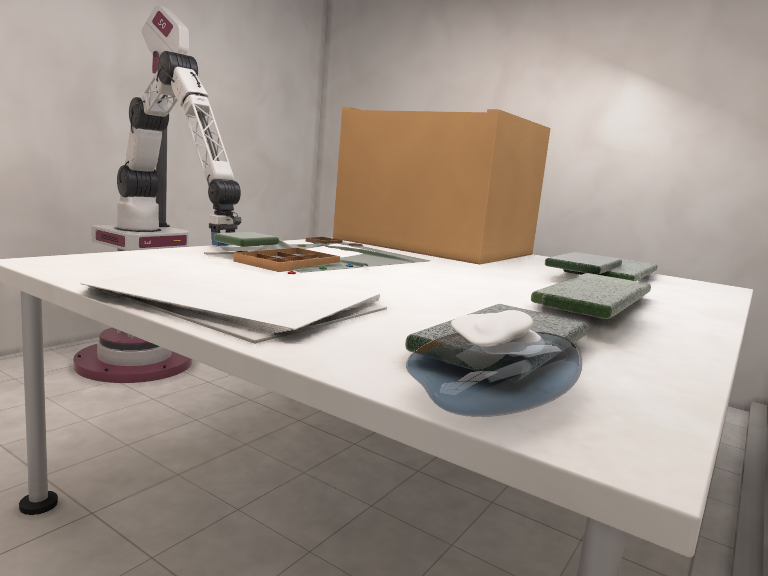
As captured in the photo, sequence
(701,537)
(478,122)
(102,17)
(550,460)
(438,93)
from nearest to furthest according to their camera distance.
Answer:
1. (550,460)
2. (701,537)
3. (478,122)
4. (102,17)
5. (438,93)

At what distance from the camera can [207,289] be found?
1316 millimetres

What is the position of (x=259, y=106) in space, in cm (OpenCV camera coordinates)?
(-86.4, -125.9, 390.0)

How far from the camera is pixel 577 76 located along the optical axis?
129.98 inches

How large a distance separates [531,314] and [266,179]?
3.18 m

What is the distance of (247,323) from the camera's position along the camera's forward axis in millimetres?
1109

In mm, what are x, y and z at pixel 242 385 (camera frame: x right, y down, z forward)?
(-689, 475, 2738)

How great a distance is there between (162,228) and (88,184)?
0.56 meters

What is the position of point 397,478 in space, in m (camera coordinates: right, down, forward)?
(0.049, 0.687, 2.028)

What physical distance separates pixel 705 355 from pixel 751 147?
2.17 metres

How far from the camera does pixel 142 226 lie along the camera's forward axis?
8.771 feet

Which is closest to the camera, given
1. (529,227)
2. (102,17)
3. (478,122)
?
(478,122)

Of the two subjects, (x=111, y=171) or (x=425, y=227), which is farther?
(x=111, y=171)

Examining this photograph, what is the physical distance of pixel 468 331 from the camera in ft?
2.80

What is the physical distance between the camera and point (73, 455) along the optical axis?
6.511 feet

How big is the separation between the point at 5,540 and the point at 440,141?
198.5 cm

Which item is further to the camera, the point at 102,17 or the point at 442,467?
the point at 102,17

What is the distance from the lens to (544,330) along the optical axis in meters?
1.12

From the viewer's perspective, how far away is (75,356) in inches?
109.83

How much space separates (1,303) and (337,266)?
1.94m

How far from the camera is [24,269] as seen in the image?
1.47 meters

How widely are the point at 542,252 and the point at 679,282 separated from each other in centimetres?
125.9

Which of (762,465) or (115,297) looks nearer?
(115,297)
